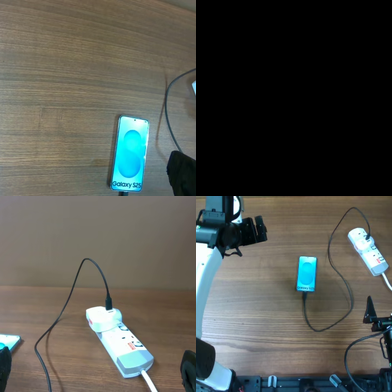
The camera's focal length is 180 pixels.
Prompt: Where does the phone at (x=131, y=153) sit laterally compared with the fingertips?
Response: Roughly 9.9 centimetres right.

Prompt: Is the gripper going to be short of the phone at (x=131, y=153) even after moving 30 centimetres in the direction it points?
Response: No.

